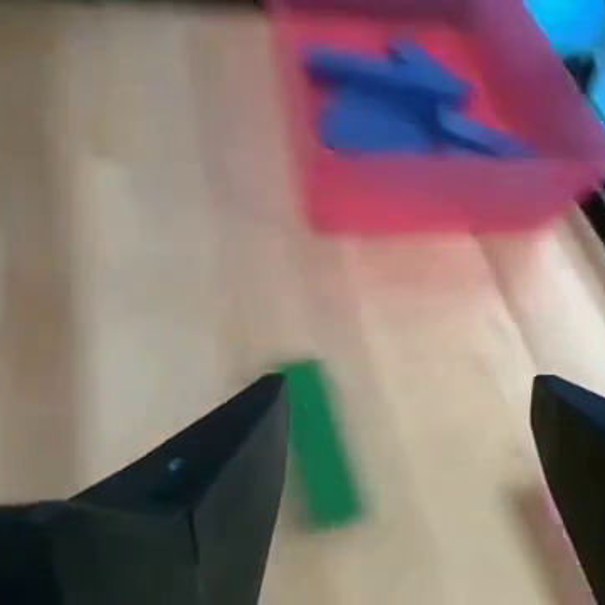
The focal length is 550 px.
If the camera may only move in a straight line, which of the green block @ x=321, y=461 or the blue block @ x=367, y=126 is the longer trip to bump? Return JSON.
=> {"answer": "the blue block"}
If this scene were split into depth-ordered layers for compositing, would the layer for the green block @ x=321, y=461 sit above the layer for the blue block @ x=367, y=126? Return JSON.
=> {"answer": "yes"}
